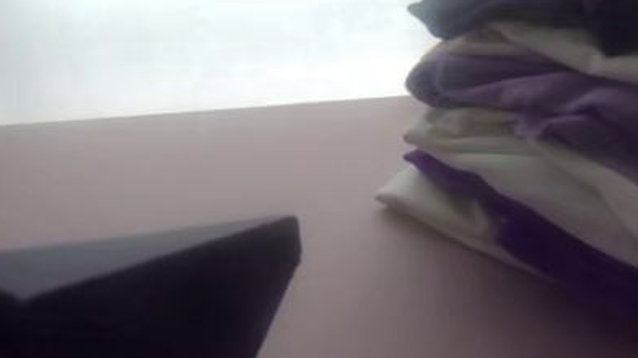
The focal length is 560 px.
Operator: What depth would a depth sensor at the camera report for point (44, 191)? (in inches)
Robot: The depth is 20.0 inches.
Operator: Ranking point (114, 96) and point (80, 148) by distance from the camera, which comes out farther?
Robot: Point (114, 96) is farther.
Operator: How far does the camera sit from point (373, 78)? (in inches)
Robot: Looks like 27.3 inches.
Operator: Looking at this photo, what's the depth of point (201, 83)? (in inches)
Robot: Close to 29.8 inches.
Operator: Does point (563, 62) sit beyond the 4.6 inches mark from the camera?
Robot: Yes.
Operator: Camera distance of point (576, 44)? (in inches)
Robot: Looks like 8.8 inches.
